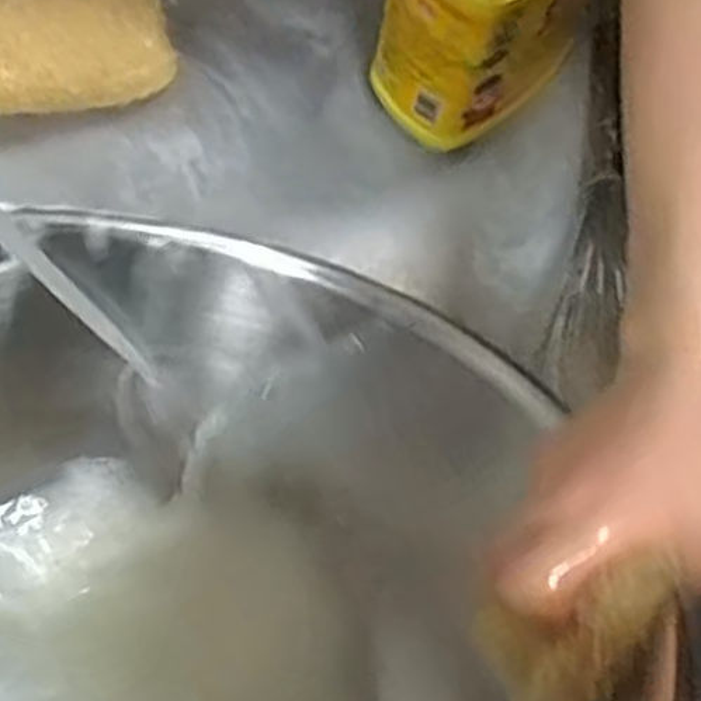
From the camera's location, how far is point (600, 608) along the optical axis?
0.369 m

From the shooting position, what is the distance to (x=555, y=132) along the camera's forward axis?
0.707 meters

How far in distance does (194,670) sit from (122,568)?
75 mm

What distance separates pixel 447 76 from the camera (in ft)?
2.107

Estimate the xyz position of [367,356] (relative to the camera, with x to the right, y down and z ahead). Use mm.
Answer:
(9, 5, 536)

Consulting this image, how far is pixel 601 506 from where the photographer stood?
0.368 m

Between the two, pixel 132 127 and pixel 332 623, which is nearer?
pixel 332 623

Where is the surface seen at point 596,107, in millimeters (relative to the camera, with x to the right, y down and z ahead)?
(170, -164, 709)

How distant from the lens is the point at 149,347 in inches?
20.75

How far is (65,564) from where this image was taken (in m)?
0.549

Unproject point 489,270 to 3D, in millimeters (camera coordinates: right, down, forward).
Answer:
(97, -53, 694)

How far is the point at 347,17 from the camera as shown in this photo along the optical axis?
76.5 centimetres

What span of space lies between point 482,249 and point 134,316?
277 millimetres

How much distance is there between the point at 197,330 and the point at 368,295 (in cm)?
9.3

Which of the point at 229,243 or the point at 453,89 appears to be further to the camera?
the point at 453,89

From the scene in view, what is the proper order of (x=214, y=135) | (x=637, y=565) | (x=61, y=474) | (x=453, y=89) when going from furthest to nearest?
(x=214, y=135) > (x=453, y=89) > (x=61, y=474) > (x=637, y=565)

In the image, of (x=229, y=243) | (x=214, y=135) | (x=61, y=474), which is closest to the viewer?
(x=229, y=243)

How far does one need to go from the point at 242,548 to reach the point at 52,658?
126 millimetres

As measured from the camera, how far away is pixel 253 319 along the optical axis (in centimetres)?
52.3

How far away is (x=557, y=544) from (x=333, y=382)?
0.201 metres

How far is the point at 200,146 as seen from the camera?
0.719m

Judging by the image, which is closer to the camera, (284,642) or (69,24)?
(284,642)

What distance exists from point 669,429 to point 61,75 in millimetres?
496
